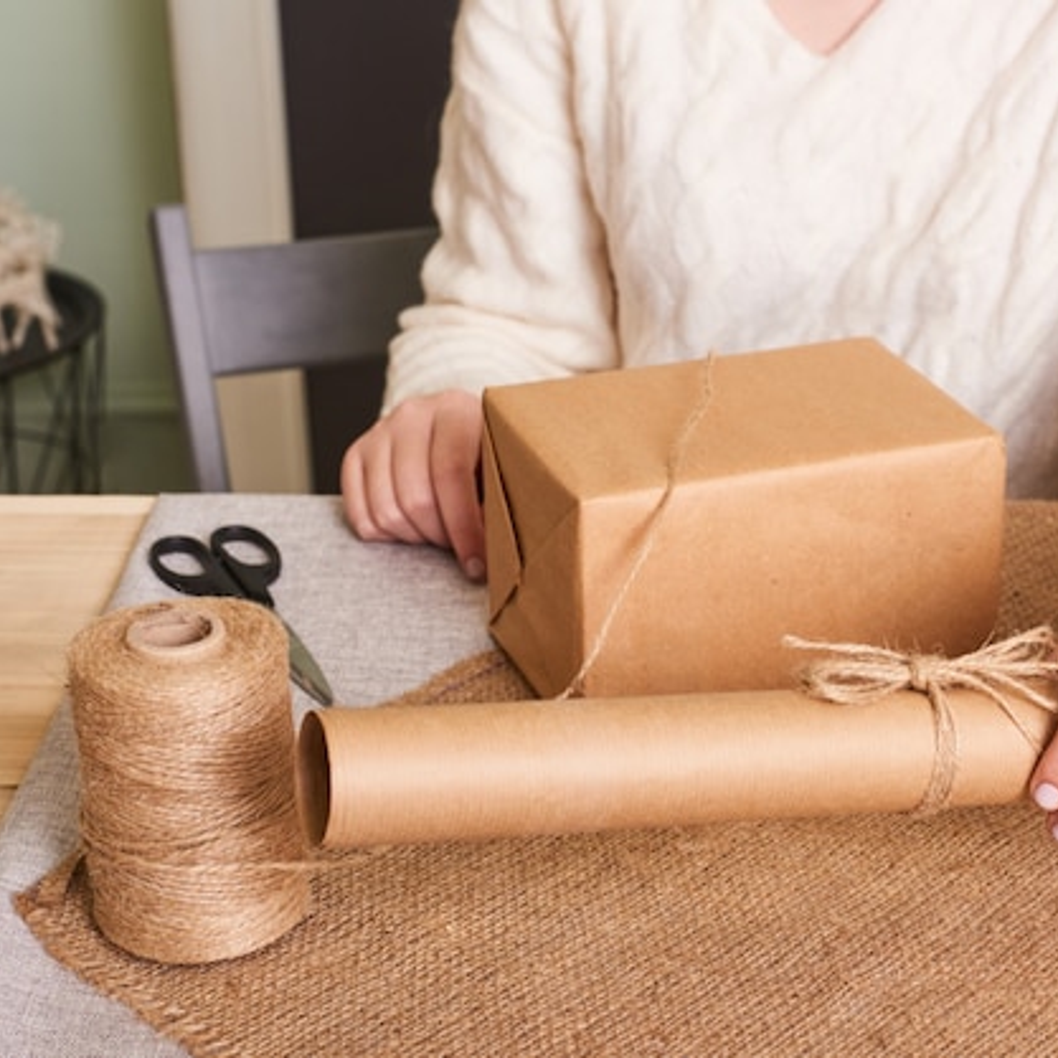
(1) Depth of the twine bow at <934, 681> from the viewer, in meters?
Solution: 0.881 m
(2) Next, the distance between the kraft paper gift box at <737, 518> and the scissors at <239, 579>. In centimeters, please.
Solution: 23.8 cm
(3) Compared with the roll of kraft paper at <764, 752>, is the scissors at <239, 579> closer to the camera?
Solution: no
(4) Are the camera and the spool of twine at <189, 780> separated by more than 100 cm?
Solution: no
